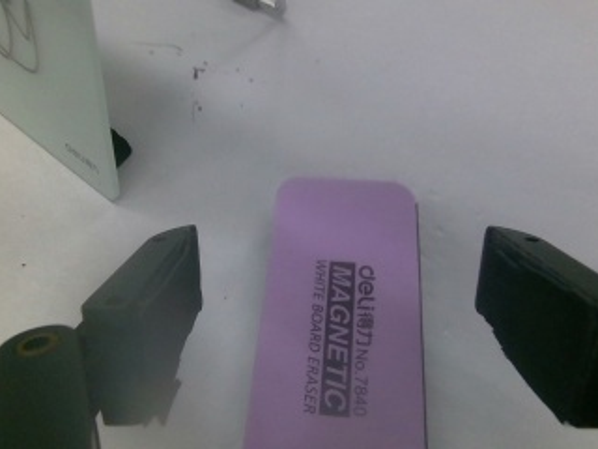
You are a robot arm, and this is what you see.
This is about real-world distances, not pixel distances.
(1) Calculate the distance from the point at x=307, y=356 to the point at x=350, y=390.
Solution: About 15 mm apart.
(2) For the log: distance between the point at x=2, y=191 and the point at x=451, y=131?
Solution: Straight line: 207 mm.
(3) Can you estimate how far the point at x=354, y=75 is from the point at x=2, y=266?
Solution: Somewhere around 181 mm.
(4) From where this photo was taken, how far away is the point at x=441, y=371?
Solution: It's roughly 144 mm from the lens.
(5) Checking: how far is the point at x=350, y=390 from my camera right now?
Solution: Approximately 116 mm.
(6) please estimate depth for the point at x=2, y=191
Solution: About 184 mm.
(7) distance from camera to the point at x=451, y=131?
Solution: 188 mm, roughly.
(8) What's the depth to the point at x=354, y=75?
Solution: The camera is 205 mm from the point at x=354, y=75.
